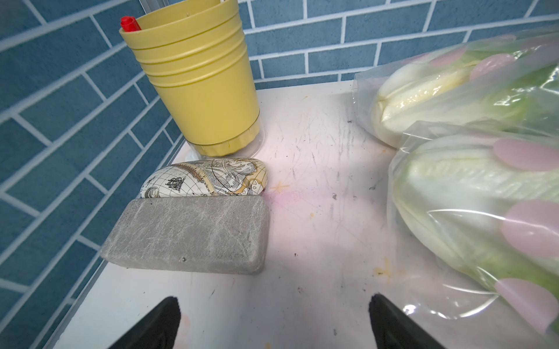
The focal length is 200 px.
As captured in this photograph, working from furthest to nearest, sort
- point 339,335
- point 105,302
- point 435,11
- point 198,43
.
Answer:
point 435,11 → point 105,302 → point 198,43 → point 339,335

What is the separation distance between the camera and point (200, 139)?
0.23m

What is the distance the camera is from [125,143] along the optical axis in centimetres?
31.3

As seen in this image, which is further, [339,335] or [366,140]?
[366,140]

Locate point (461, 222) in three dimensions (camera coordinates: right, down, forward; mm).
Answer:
(109, 19, 113)

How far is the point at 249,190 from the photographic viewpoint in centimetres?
20.6

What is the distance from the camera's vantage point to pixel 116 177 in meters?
0.30

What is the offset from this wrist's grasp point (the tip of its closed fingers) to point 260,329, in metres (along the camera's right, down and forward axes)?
(-0.010, 0.055, 0.059)

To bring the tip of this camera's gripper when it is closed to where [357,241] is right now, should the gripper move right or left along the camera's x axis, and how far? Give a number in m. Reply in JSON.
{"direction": "right", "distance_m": 0.078}

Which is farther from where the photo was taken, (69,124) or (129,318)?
(69,124)

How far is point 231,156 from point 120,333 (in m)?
0.20

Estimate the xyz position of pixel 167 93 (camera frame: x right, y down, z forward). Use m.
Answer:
(-0.107, -0.089, 0.198)

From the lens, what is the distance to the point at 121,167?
30.8cm

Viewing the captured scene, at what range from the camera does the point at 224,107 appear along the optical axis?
0.21m

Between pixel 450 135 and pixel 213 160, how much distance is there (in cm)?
22.5

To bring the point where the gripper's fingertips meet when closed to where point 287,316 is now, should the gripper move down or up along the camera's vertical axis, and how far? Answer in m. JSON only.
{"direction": "down", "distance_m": 0.047}

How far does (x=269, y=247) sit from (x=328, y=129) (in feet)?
0.60

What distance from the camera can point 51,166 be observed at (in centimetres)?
23.3

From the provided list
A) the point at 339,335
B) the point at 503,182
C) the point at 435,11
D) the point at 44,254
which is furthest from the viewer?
the point at 435,11

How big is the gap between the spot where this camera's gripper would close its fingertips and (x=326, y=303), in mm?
83

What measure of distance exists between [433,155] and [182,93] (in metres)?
0.22

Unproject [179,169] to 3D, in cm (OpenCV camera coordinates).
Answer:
(-11.1, -1.9, 23.1)

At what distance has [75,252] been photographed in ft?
0.82

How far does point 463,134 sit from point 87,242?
416 millimetres

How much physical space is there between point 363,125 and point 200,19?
0.692 feet

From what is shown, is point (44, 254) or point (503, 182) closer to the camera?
point (503, 182)

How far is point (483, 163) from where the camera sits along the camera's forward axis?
113mm
